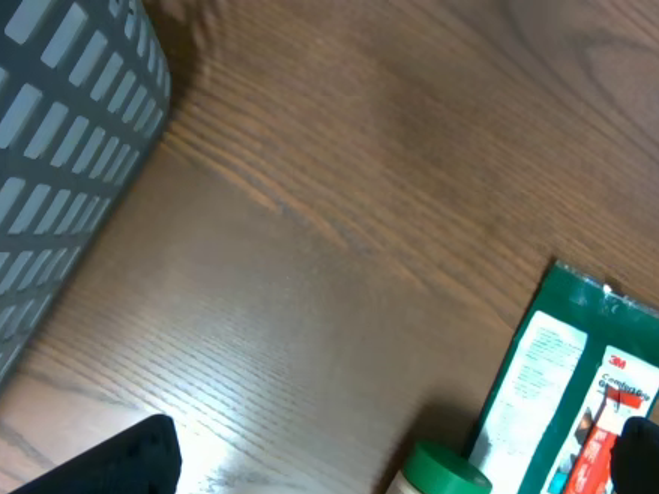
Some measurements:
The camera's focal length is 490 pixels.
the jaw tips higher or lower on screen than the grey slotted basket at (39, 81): lower
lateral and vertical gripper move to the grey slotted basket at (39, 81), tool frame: 136 mm left / 56 mm up
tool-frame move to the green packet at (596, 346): 173 mm right / 165 mm down / 271 mm forward
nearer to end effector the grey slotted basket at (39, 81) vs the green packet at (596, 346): the grey slotted basket
